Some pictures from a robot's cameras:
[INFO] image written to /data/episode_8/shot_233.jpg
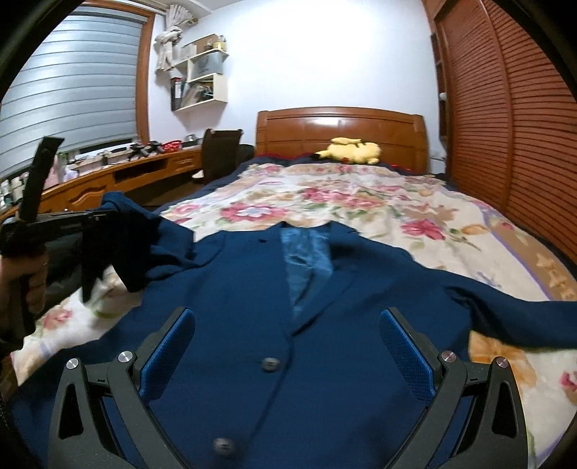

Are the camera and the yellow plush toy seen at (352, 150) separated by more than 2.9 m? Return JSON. {"estimate": false}
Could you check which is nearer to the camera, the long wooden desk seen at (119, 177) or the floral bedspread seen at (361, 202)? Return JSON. {"estimate": "floral bedspread"}
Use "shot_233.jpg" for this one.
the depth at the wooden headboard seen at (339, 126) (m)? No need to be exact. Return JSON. {"estimate_m": 1.5}
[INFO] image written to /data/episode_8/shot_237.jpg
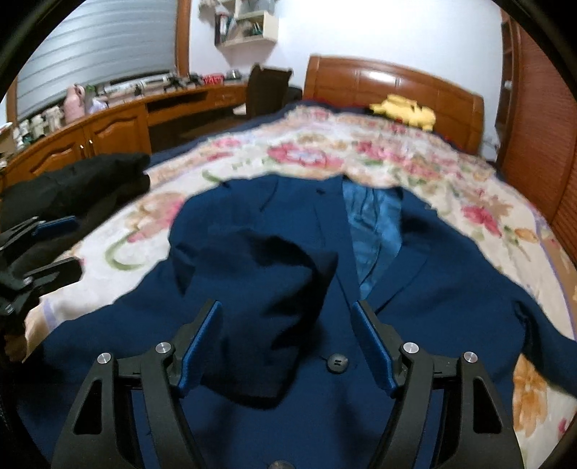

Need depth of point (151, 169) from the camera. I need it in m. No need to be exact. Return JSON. {"estimate_m": 0.6}
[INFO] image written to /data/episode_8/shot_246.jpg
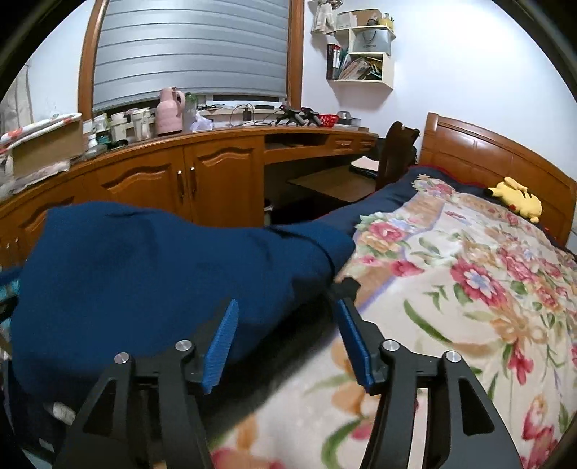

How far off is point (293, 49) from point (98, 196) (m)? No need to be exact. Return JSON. {"estimate_m": 1.7}
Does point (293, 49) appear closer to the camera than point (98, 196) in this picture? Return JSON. {"estimate": false}
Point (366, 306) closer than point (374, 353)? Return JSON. {"estimate": false}
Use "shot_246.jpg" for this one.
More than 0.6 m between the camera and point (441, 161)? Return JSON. {"estimate": true}
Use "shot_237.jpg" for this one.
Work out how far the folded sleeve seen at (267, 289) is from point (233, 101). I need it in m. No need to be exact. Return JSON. {"estimate_m": 1.7}
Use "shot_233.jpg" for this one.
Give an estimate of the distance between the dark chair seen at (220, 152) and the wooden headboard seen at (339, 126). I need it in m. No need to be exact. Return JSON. {"estimate_m": 0.9}
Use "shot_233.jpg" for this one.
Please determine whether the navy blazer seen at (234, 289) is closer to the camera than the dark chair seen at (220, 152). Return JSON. {"estimate": true}
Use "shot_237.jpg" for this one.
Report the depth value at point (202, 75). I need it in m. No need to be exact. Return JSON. {"estimate_m": 1.5}
